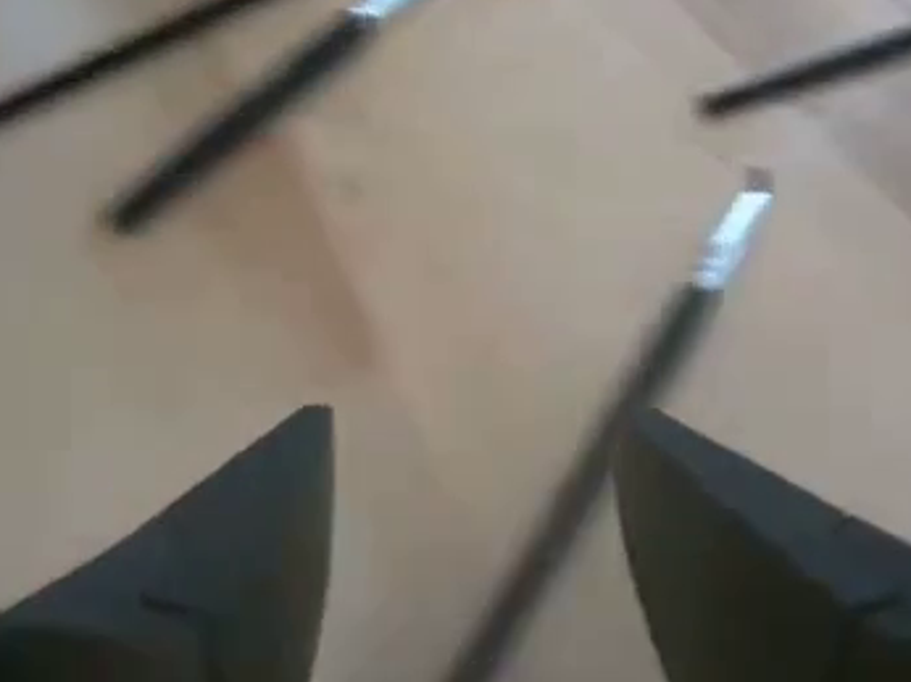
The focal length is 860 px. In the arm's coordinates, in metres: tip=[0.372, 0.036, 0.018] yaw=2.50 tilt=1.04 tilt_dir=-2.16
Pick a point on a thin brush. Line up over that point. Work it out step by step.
Thin brush: pixel (493, 643)
Going straight down, the gripper lands at: (484, 548)
Error right in the picture ≈ 0.001 m
Error up in the picture ≈ -0.014 m
Picture right, in the arm's axes = (cos(yaw), sin(yaw)) = (cos(2.50), sin(2.50)) = (-0.801, 0.598)
Picture up, in the arm's axes = (-sin(yaw), cos(yaw)) = (-0.598, -0.801)
Move = error right × picture right + error up × picture up = 0.001 × (-0.801, 0.598) + (-0.014) × (-0.598, -0.801) = (0.008, 0.012) m
Target = tip + move = (0.372, 0.036) + (0.008, 0.012) = (0.380, 0.048) m
Distance to move = √(0.008² + 0.012²) = 0.014 m
Lined up already (within 0.02 m)? 0.014 < 0.02, so yes
